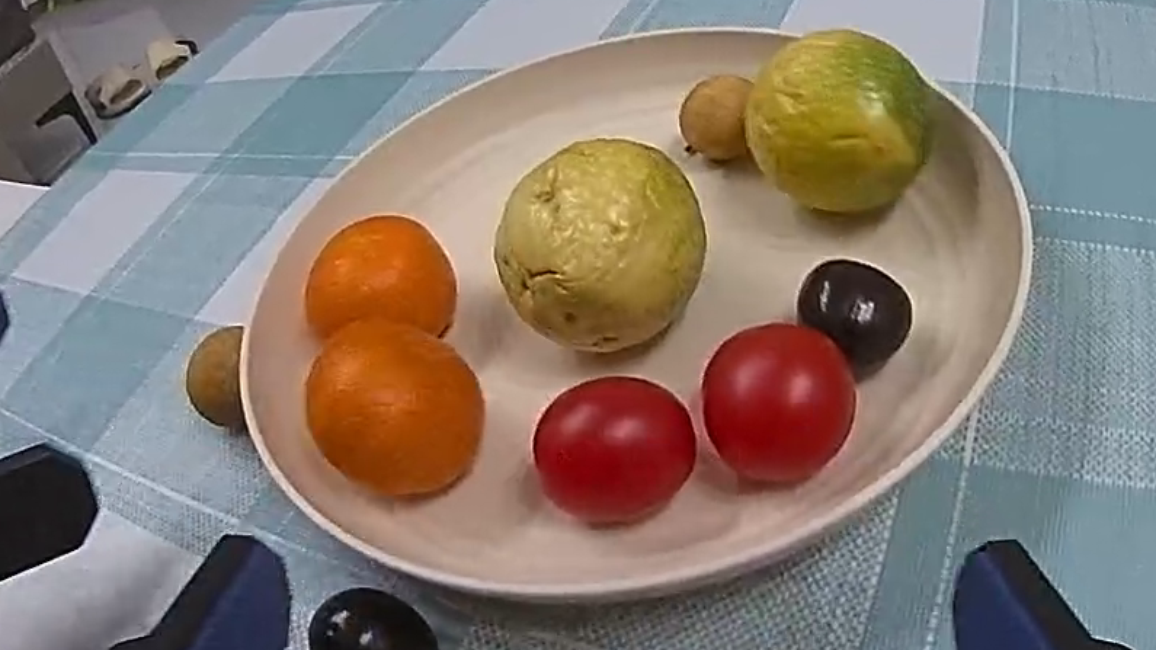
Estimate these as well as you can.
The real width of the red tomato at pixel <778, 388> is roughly 3 cm.
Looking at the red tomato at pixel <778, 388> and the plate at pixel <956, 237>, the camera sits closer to the red tomato.
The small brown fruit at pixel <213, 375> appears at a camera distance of 23 cm.
